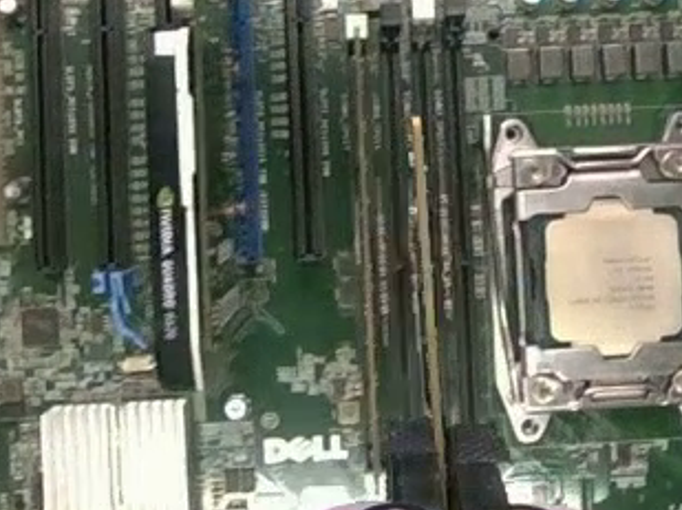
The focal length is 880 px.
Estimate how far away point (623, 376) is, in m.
0.28
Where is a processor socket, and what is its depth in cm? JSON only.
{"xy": [605, 277], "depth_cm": 27.6}
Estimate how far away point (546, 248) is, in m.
0.28
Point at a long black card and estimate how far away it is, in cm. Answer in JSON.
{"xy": [171, 224], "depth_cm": 21.1}
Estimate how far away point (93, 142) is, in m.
0.28
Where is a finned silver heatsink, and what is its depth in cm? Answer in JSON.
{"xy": [118, 469], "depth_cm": 26.7}
